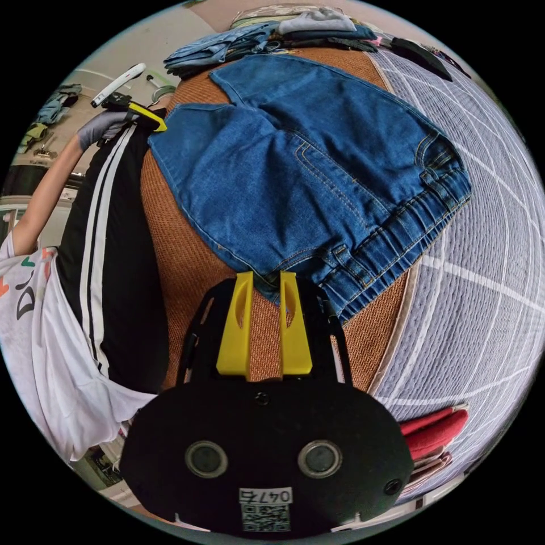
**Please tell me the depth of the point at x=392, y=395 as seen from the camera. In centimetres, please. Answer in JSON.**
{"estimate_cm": 17.8}

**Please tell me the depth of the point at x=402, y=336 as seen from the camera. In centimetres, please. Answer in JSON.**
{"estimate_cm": 17.5}

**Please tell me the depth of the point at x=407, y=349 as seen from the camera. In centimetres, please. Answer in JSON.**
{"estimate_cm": 17.3}

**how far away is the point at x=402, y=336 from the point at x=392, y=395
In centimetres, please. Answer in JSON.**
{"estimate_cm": 11.7}

